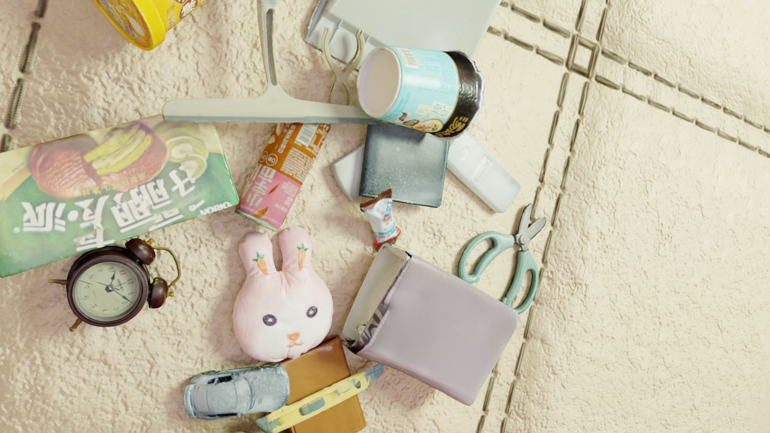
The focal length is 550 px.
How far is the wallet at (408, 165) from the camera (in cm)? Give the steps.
Edge pixels: (362, 158), (445, 170)
Physical size parallel to the image plane: about 10.7 cm
Apparent size = sqrt((445 - 362)^2 + (170 - 158)^2) = 84 px
Depth = focal length * physical size / apparent size = 550 * 10.7 / 84 = 70.1 cm
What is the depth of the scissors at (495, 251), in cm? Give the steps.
Edge pixels: (531, 204), (518, 314)
Physical size parallel to the image plane: about 16.3 cm
Apparent size = sqrt((531 - 518)^2 + (314 - 204)^2) = 111 px
Depth = focal length * physical size / apparent size = 550 * 16.3 / 111 = 80.8 cm
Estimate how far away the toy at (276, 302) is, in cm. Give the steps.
Edge pixels: (282, 230), (282, 361)
Physical size parallel to the image plane: about 15.7 cm
Apparent size = 361 - 230 = 131 px
Depth = focal length * physical size / apparent size = 550 * 15.7 / 131 = 65.9 cm
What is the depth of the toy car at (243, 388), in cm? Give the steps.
Edge pixels: (184, 398), (289, 386)
Physical size parallel to the image plane: about 12.4 cm
Apparent size = sqrt((289 - 184)^2 + (398 - 386)^2) = 106 px
Depth = focal length * physical size / apparent size = 550 * 12.4 / 106 = 64.3 cm
